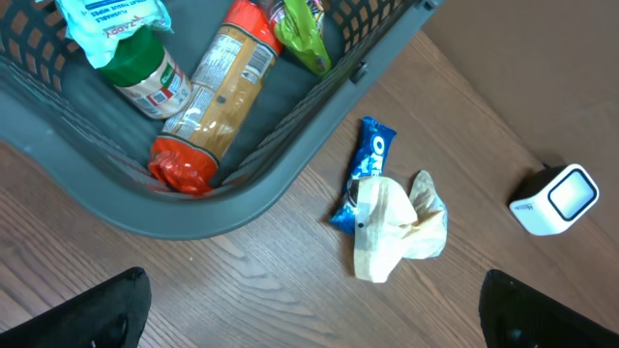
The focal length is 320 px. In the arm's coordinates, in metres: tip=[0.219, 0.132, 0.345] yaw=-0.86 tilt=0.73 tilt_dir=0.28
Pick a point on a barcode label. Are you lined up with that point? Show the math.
Barcode label: at (261, 59)
Spot straight below the gripper: (216, 247)
Offset right in the image ≈ 0.039 m
Offset up in the image ≈ 0.253 m
Image right, in the arm's axes = (cos(yaw), sin(yaw)) = (cos(-0.86), sin(-0.86)) = (0.652, -0.758)
Image up, in the arm's axes = (-sin(yaw), cos(yaw)) = (0.758, 0.652)
Move = offset right * image right + offset up * image up = 0.039 * (0.652, -0.758) + 0.253 * (0.758, 0.652) = (0.217, 0.135) m
Goal = tip + move = (0.219, 0.132) + (0.217, 0.135) = (0.436, 0.267) m
Distance to move = sqrt(0.217^2 + 0.135^2) = 0.256 m
Lined up (within 0.02 m)? 0.256 >= 0.02, so no
